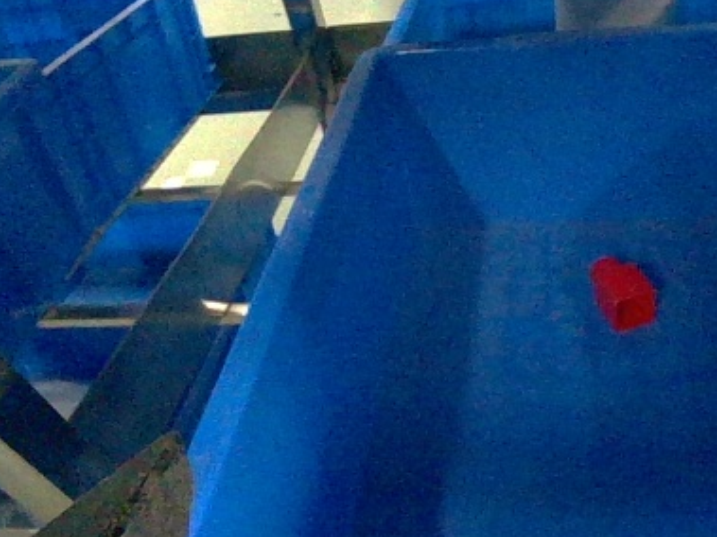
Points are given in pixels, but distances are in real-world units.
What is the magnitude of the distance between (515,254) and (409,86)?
170 millimetres

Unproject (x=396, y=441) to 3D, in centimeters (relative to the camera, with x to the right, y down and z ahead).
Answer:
(2.7, 12.1, 52.4)

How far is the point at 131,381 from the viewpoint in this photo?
56.2cm

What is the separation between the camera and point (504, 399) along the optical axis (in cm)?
53.6

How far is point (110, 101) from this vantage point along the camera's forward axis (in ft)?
2.763

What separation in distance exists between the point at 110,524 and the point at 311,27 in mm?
982

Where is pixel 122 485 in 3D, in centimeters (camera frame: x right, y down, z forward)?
(-2.6, 2.4, 8.7)

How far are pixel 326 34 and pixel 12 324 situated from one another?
570 millimetres

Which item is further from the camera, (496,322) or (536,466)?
(496,322)

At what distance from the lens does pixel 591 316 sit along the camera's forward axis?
581 mm

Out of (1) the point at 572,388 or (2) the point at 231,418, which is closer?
(2) the point at 231,418

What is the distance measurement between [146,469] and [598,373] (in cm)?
49.3

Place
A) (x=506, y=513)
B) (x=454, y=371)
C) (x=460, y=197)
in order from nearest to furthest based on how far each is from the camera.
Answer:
(x=506, y=513)
(x=454, y=371)
(x=460, y=197)

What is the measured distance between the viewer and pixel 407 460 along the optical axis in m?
0.511

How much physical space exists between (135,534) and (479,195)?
62.6 cm

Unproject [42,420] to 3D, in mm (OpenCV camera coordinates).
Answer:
(-184, 90, 460)

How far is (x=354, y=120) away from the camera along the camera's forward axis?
0.544 m

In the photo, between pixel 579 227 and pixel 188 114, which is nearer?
pixel 579 227

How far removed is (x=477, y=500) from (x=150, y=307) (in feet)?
0.944

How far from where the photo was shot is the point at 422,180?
669 millimetres

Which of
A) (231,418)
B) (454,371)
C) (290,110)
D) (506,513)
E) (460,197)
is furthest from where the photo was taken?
(290,110)

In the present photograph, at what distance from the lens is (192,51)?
3.316 feet

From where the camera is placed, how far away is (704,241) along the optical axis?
0.616 meters
